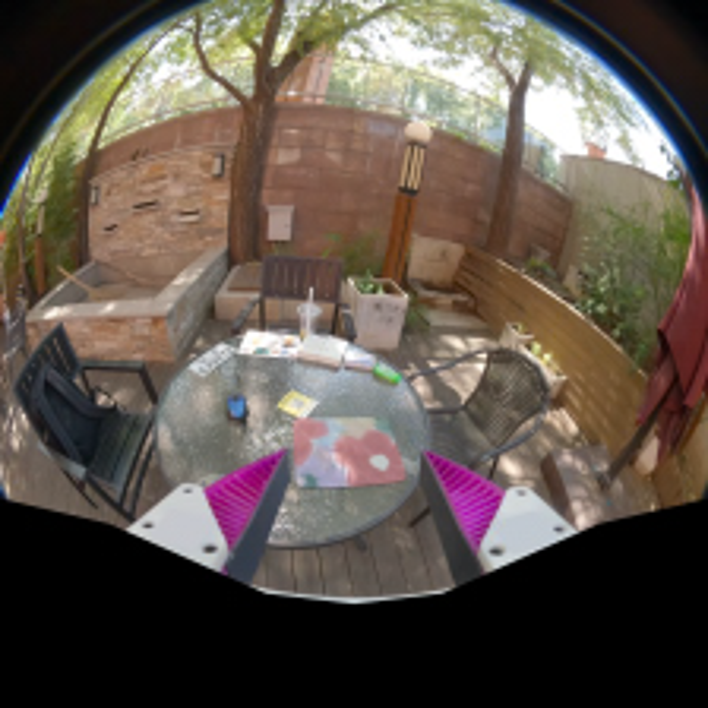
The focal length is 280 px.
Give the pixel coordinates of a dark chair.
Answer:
(77, 418)

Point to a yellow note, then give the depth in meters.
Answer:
(298, 402), 0.753 meters

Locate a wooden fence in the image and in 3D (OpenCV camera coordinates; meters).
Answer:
[570,323], at (2.010, -0.271, 1.969)

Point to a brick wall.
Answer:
(317, 175)

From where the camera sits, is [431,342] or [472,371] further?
[431,342]

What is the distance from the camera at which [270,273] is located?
58.80 inches

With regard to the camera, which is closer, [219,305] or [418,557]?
[418,557]

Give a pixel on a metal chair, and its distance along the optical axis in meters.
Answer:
(510, 390), 1.121 meters

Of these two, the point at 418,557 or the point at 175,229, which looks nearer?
the point at 418,557

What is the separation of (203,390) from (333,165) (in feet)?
10.983

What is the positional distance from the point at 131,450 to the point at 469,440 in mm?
1473

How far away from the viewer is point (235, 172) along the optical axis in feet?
8.143

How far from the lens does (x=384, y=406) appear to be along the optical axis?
0.794 meters

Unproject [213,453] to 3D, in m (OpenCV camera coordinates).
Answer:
(-0.335, 0.238, 0.563)

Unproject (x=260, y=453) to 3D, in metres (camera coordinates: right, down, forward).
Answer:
(-0.220, 0.236, 0.594)

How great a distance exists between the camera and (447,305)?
3488 mm

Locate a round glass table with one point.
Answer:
(216, 463)

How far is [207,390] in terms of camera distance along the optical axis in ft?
2.379

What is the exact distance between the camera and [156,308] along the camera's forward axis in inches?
63.45

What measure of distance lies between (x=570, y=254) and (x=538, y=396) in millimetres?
4939

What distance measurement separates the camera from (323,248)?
3.564 metres

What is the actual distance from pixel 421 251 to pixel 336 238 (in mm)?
1201

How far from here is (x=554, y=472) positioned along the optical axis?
1296 mm
